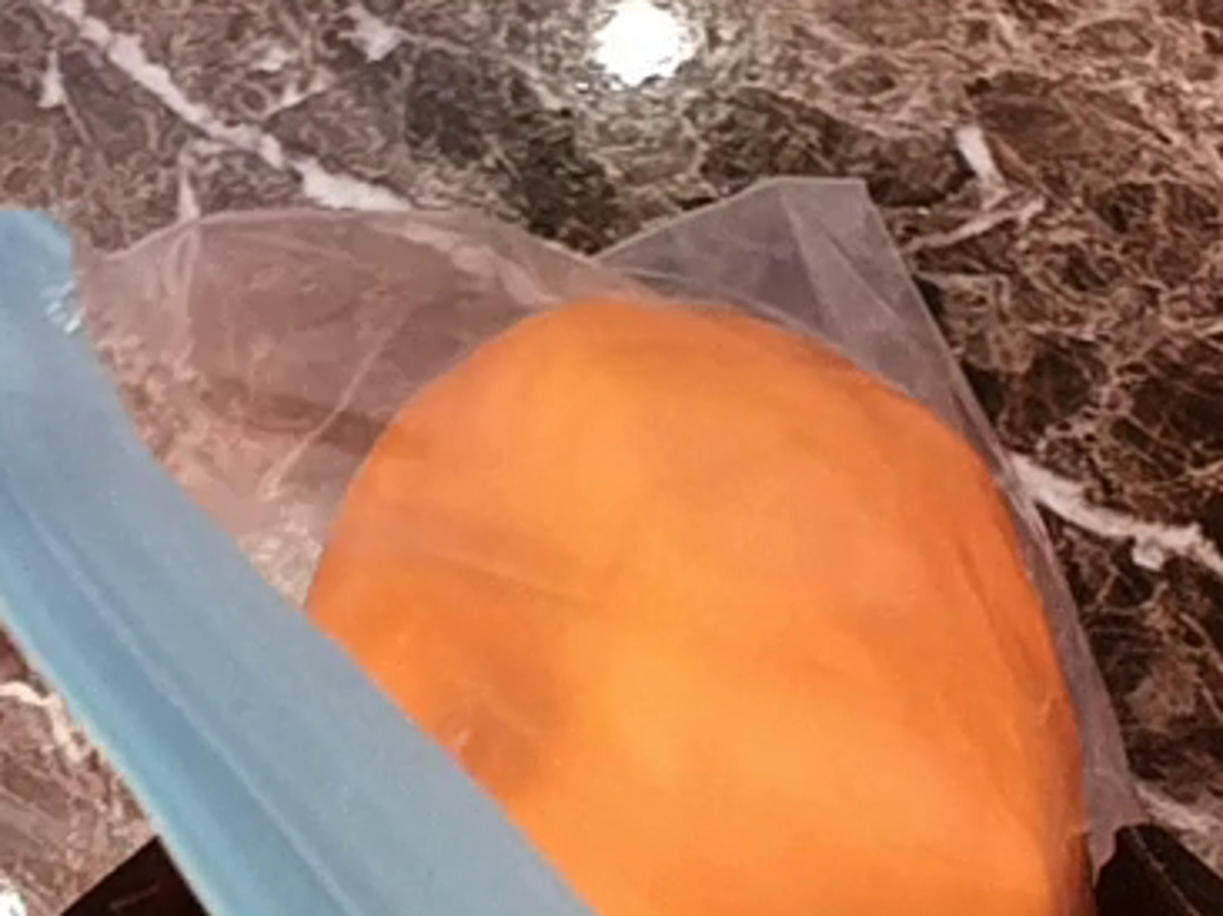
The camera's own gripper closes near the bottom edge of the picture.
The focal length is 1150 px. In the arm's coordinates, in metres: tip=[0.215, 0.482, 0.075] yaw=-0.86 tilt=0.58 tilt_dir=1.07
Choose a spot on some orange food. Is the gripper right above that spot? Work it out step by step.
Orange food: at (683, 576)
Going straight down, the gripper lands at: (766, 735)
Error right in the image ≈ 0.003 m
Error up in the image ≈ 0.031 m
Image right, in the arm's axes = (cos(yaw), sin(yaw)) = (cos(-0.86), sin(-0.86)) = (0.652, -0.758)
Image up, in the arm's axes = (-sin(yaw), cos(yaw)) = (0.758, 0.652)
Move = error right × image right + error up × image up = 0.003 × (0.652, -0.758) + 0.031 × (0.758, 0.652) = (0.025, 0.018) m
Goal = tip + move = (0.215, 0.482) + (0.025, 0.018) = (0.240, 0.500) m
Length of the move = √(0.025² + 0.018²) = 0.031 m
Lined up (within 0.02 m)? 0.031 ≥ 0.02, so no
